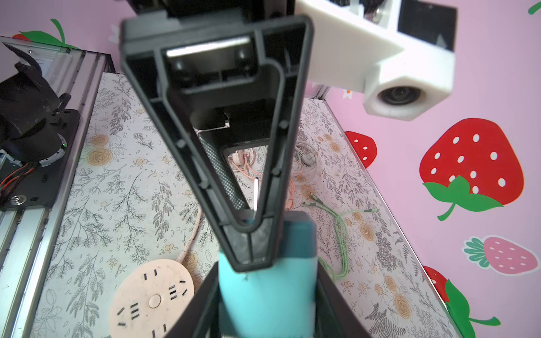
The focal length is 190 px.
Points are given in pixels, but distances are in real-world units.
The distance of point (390, 140) from point (286, 189) is about 627 millimetres.
In the comparison between point (65, 206) and the teal plug at (263, 301), the closer to the camera is the teal plug at (263, 301).
As the crow flies, the teal plug at (263, 301) to point (272, 304) is 3 millimetres.
As the crow flies, point (183, 37) to point (318, 97) is 823 millimetres.
